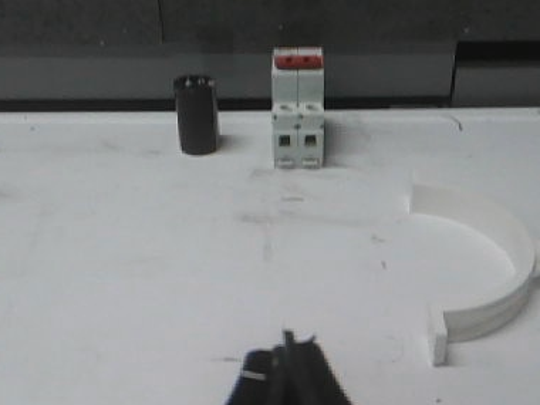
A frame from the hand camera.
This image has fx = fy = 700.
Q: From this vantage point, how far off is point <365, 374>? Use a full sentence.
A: Relative to the camera, point <365, 374> sits at a depth of 0.329 m.
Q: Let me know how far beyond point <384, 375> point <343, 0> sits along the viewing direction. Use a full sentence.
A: Compared with point <384, 375>, point <343, 0> is farther from the lens by 0.186 m.
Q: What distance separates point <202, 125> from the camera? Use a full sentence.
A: Point <202, 125> lies at roughly 0.500 m from the camera.
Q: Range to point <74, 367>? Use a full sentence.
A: The estimated depth of point <74, 367> from the camera is 0.338 m.
